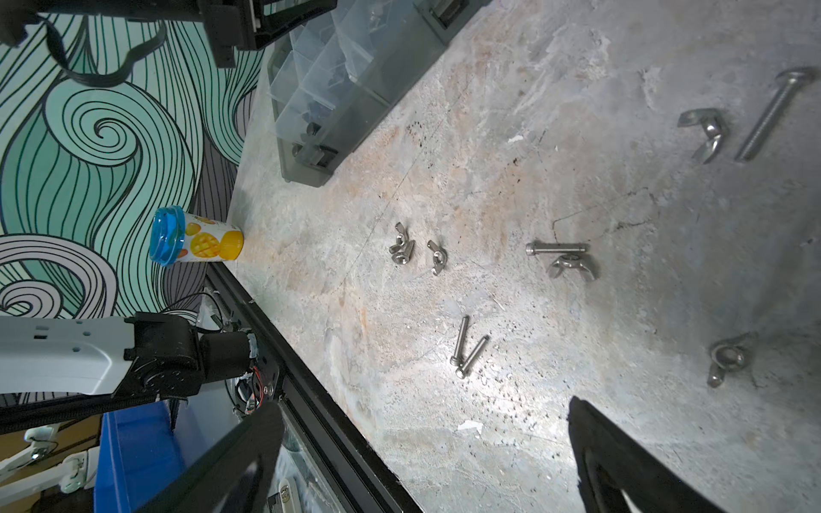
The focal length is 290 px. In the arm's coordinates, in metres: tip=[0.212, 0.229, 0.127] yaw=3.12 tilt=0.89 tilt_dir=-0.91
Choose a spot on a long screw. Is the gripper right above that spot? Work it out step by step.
Long screw: at (463, 330)
Going straight down, the gripper lands at: (534, 366)
Gap right in the picture ≈ -0.050 m
Gap up in the picture ≈ 0.019 m
Picture right, in the arm's axes = (cos(yaw), sin(yaw)) = (cos(3.12), sin(3.12)) = (-1.000, 0.022)
Picture up, in the arm's axes = (-sin(yaw), cos(yaw)) = (-0.022, -1.000)
Move = gap right * picture right + gap up * picture up = -0.050 * (-1.000, 0.022) + 0.019 * (-0.022, -1.000) = (0.050, -0.020) m
Target = tip + move = (0.212, 0.229) + (0.050, -0.020) = (0.262, 0.209) m
Length of the move = sqrt(0.050^2 + (-0.020)^2) = 0.054 m
Lined up (within 0.02 m)? 0.054 >= 0.02, so no
